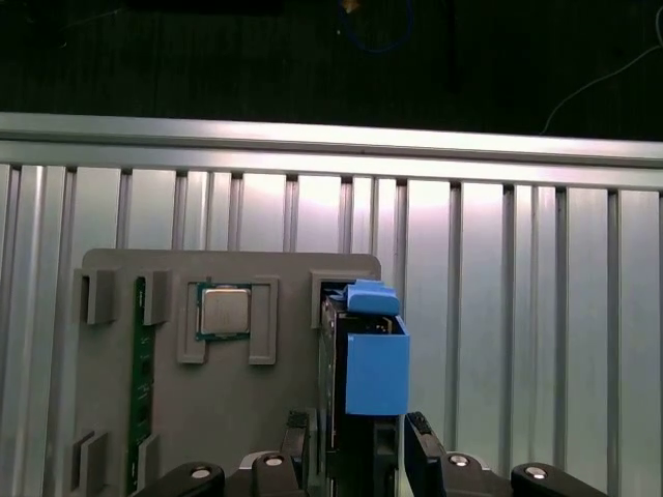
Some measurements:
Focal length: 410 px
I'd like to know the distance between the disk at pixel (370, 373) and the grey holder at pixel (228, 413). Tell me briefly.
Estimated: 17.9cm.
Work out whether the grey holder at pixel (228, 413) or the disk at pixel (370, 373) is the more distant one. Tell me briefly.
That would be the grey holder.
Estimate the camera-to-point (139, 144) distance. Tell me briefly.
About 29.3cm from the camera.
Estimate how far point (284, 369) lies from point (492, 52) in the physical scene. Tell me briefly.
My estimate is 116.8cm.
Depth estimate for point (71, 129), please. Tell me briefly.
That's 28.7cm.
